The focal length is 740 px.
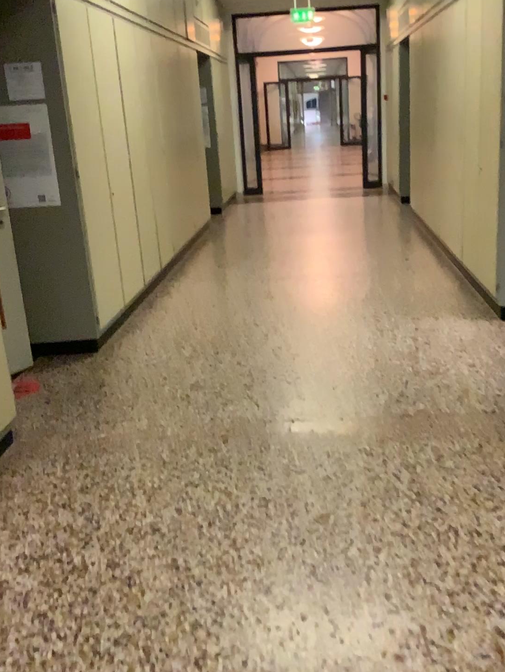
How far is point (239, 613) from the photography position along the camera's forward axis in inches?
89.8

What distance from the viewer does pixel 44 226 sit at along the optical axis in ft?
15.0

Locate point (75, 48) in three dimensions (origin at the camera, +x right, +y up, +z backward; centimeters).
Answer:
(-106, 172, -443)

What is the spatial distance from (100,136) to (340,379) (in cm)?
227

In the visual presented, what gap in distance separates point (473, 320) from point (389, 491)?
7.66 feet

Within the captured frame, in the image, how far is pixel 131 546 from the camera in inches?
105

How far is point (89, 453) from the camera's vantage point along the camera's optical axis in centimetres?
344

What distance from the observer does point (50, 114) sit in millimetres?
4373

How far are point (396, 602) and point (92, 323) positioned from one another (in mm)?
3044

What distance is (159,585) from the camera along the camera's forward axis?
8.01 feet

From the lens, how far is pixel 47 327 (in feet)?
15.5

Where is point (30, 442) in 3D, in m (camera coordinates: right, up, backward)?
(-1.06, -0.51, -3.58)

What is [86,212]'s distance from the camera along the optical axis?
4580mm

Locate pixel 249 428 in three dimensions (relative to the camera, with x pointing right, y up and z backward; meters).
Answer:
(-0.01, -0.45, -3.59)

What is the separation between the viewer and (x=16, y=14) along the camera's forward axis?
4213 mm

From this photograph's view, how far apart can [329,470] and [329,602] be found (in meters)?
0.87

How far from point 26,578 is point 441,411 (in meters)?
2.05
